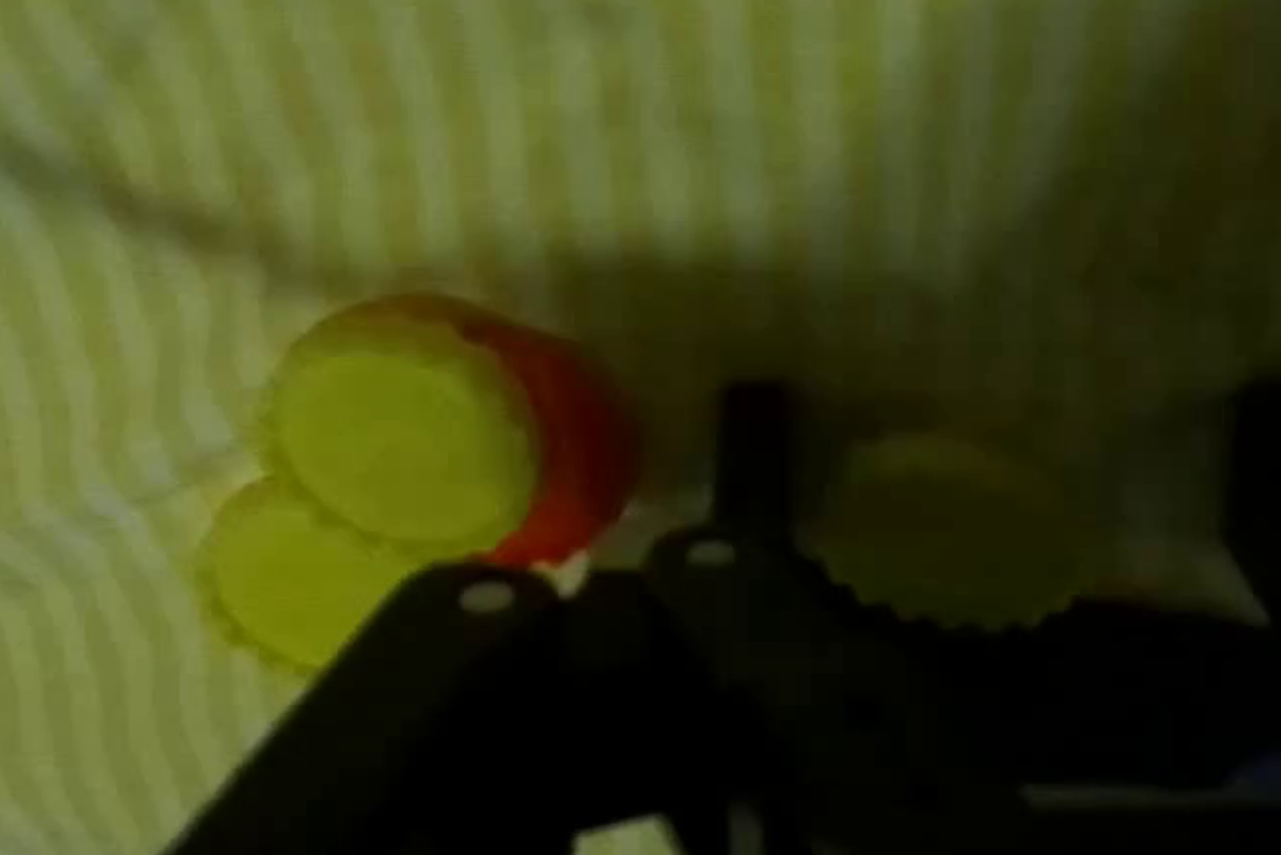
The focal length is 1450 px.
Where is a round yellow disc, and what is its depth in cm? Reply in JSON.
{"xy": [948, 536], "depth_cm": 16.2}
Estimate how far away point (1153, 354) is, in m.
0.149
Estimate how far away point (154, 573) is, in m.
0.181
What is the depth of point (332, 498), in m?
0.163
